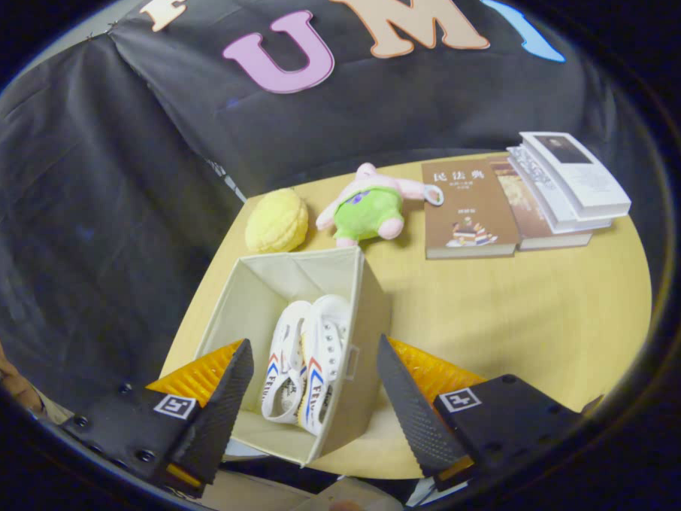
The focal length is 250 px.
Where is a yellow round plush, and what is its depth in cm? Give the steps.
Position in the image: (276, 222)
Edge pixels: (246, 223), (310, 218)
Size in pixels = √((310 - 246)² + (223 - 218)²) = 64 px
True size ≈ 14.8 cm
Distance = focal length × true size / size in pixels = 250 × 14.8 / 64 = 57.8 cm
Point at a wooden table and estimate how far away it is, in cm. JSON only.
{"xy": [505, 323], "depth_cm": 27.7}
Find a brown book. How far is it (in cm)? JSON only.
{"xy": [468, 211], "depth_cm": 39.8}
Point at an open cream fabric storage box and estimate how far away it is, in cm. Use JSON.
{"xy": [251, 299], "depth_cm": 36.8}
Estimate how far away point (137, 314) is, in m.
0.576
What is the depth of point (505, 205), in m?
0.363
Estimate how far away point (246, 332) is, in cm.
34.5
